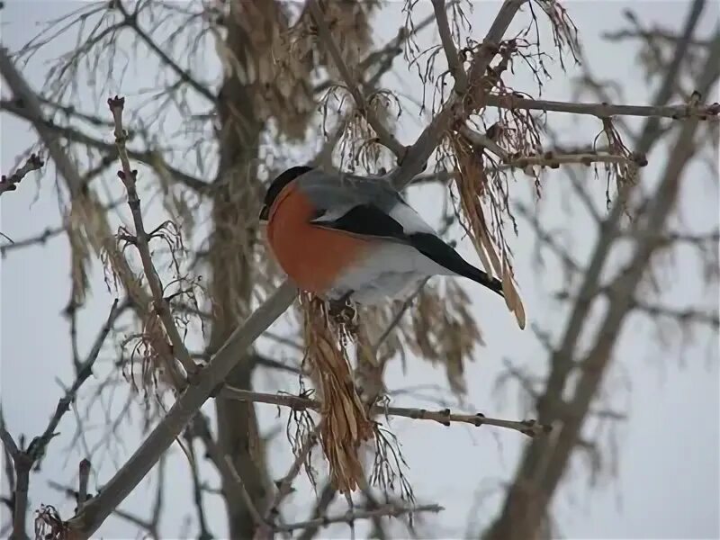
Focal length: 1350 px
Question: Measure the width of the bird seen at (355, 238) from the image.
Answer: 8.1 cm

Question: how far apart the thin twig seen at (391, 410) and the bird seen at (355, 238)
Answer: 11.6 cm

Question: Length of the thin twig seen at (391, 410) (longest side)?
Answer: 18.6 cm

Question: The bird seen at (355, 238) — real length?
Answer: 15.5 cm

